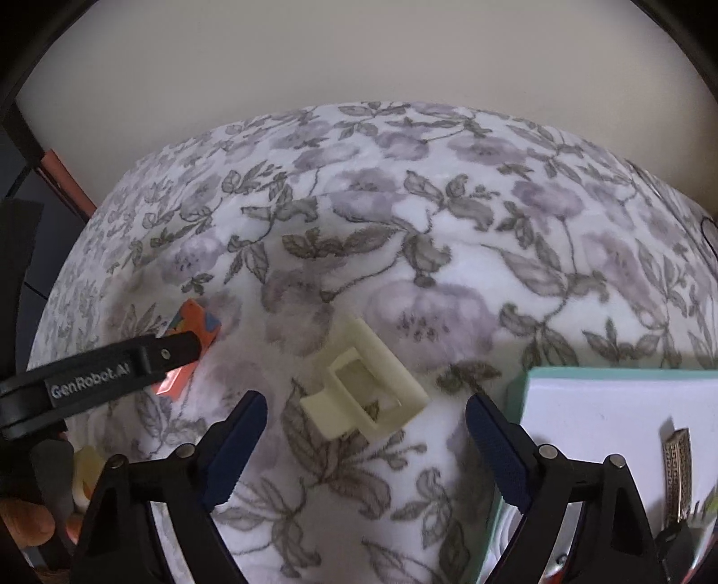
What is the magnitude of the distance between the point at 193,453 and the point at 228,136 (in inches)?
17.63

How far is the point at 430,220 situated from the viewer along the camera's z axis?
18.2 cm

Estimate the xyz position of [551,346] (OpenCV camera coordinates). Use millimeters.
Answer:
(110, 17, 134)

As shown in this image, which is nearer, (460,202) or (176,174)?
(460,202)

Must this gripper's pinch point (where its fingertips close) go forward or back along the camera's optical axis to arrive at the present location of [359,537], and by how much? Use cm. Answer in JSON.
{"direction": "back", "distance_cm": 1.8}

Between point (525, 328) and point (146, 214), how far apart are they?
1.511 ft

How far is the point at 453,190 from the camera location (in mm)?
193

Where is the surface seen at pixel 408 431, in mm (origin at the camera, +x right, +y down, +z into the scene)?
(23, 59, 132)

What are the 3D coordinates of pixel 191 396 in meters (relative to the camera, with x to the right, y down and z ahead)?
(-0.120, 0.056, 0.160)

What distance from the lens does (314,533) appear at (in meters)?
0.12

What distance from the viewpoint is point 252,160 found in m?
0.27

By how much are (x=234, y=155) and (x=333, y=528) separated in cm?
39.8

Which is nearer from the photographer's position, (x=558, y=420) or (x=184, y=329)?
(x=558, y=420)

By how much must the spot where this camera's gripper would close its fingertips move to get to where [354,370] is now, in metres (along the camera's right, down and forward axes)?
(-0.006, -0.007, 0.021)

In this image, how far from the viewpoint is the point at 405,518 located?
11.3cm

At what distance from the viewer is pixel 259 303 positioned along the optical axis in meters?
0.18

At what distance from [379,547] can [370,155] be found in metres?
0.30

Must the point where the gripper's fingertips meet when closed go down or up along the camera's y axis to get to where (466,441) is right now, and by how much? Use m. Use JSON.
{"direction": "down", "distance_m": 0.027}

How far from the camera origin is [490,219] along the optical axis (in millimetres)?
175

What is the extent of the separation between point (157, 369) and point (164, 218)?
28.3 centimetres

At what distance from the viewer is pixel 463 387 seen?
0.14m

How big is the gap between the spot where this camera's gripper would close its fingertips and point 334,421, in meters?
0.02

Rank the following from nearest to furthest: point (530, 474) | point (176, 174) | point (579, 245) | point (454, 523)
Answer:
point (530, 474) → point (454, 523) → point (579, 245) → point (176, 174)

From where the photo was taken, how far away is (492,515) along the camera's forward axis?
0.09 m

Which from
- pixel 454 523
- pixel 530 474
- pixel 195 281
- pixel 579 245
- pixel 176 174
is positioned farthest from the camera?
pixel 176 174

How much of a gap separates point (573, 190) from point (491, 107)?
167 millimetres
